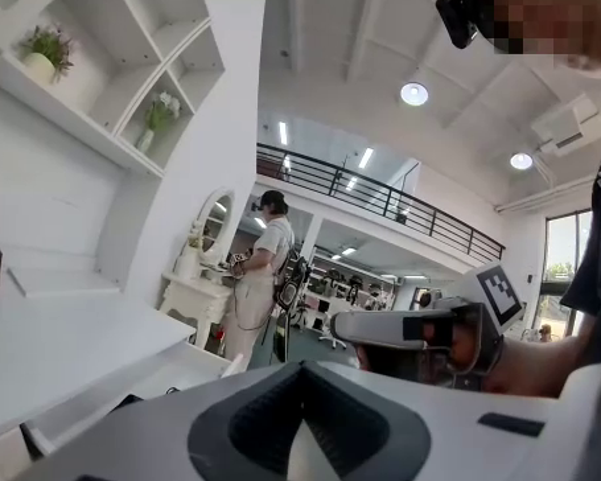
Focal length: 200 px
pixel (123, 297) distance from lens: 60.3 cm.
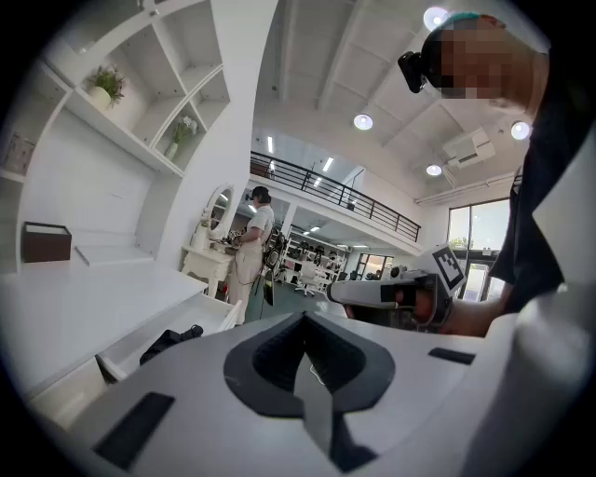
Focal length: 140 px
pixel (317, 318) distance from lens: 9.4 cm.
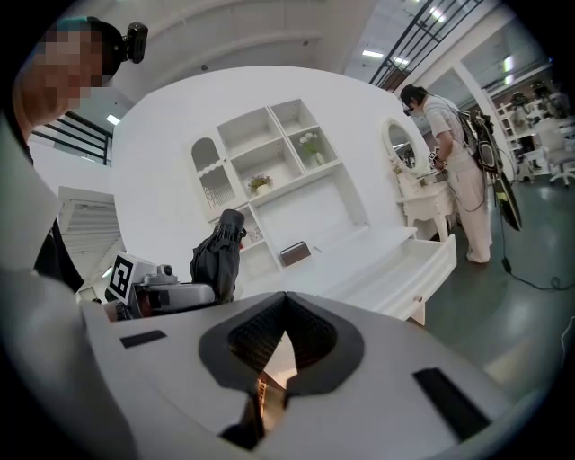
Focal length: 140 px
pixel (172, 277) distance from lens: 18.4 cm.
